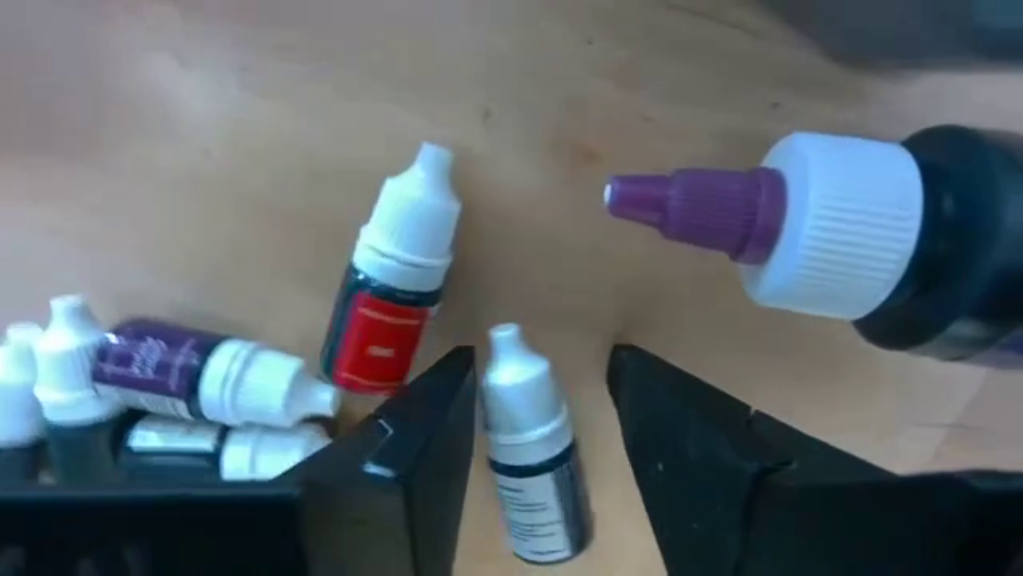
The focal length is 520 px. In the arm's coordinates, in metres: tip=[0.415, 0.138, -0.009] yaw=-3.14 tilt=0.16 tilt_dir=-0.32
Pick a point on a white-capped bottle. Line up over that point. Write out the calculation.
White-capped bottle: at (534, 458)
Where the gripper would land: (560, 377)
Gap right in the image ≈ -0.003 m
Gap up in the image ≈ -0.008 m
Image right, in the arm's axes = (cos(yaw), sin(yaw)) = (cos(-3.14), sin(-3.14)) = (-1.000, -0.002)
Image up, in the arm's axes = (-sin(yaw), cos(yaw)) = (0.002, -1.000)
Move = gap right × image right + gap up × image up = -0.003 × (-1.000, -0.002) + (-0.008) × (0.002, -1.000) = (0.003, 0.008) m
Target = tip + move = (0.415, 0.138) + (0.003, 0.008) = (0.418, 0.146) m
Distance to move = √(0.003² + 0.008²) = 0.009 m
Lined up before the move (within 0.02 m)? 0.009 < 0.02, so yes
